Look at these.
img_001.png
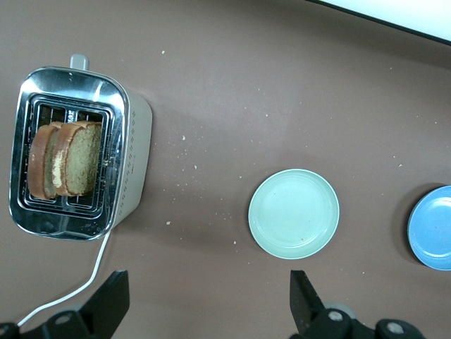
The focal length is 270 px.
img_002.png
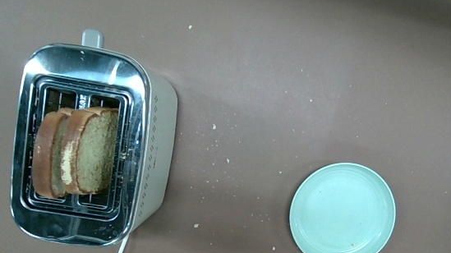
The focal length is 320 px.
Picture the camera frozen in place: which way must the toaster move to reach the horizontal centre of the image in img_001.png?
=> right
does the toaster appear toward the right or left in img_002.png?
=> left
